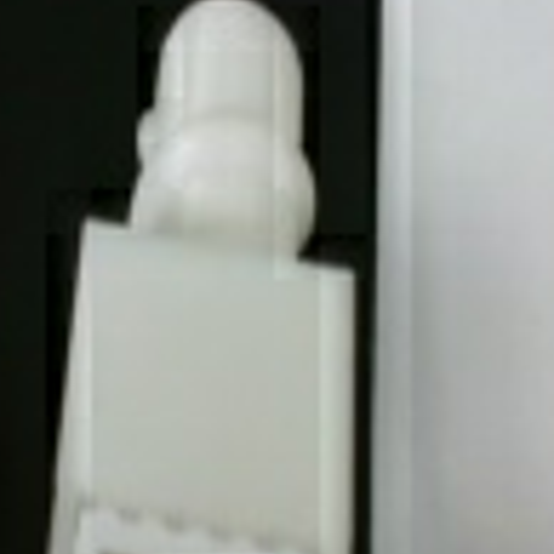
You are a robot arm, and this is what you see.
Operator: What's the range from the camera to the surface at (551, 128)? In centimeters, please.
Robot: Maybe 15.1 centimeters.
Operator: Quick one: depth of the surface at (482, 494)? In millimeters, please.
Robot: Looks like 129 millimeters.
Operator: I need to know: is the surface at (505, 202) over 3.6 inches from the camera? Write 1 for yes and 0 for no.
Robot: 1
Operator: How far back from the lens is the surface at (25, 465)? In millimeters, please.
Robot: 123 millimeters, roughly.
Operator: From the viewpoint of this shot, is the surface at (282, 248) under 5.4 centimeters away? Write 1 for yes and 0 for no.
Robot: 0
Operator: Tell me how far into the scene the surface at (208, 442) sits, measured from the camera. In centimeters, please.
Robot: I'd say 9.4 centimeters.
